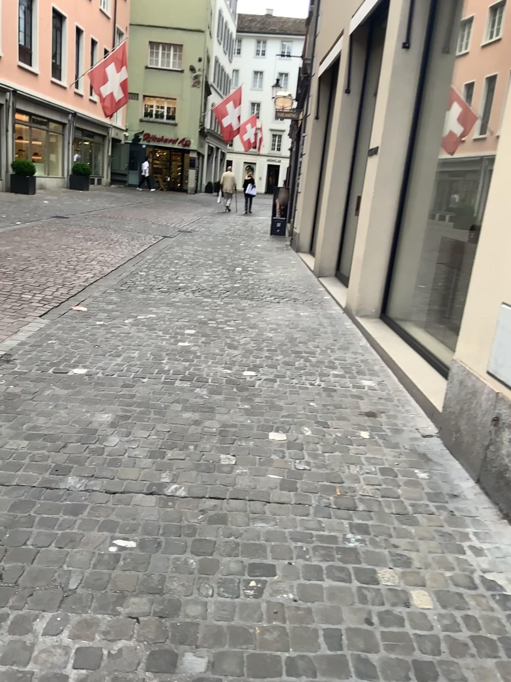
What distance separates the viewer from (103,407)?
3344 mm

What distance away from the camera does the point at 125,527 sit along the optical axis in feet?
7.29

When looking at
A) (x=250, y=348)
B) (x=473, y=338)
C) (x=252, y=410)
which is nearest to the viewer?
(x=473, y=338)

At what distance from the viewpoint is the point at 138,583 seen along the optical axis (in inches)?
75.8

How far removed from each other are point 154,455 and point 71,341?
2.07 metres

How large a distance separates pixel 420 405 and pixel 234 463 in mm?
1354

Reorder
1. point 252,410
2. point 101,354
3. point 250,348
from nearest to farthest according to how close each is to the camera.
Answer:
1. point 252,410
2. point 101,354
3. point 250,348

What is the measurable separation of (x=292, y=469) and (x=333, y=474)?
0.20m

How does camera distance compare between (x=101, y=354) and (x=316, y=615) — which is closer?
(x=316, y=615)

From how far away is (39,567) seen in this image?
1.97 metres

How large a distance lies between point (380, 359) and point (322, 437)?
164 centimetres

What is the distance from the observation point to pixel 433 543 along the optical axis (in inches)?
90.4

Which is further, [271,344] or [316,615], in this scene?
[271,344]

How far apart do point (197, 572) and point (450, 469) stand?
154cm

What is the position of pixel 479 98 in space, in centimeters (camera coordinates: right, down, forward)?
(120, -125, 302)

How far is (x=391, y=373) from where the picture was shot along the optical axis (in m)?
4.37

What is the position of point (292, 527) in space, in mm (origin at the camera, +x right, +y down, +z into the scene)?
(157, 797, 2322)

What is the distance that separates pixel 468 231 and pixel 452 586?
5.93ft

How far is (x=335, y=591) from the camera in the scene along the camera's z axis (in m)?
1.97

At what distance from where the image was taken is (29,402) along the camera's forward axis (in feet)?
11.0

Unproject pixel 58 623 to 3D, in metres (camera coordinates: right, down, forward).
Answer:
(-0.60, 0.89, 1.73)

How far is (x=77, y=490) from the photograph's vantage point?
2455 mm

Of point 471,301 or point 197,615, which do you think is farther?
point 471,301
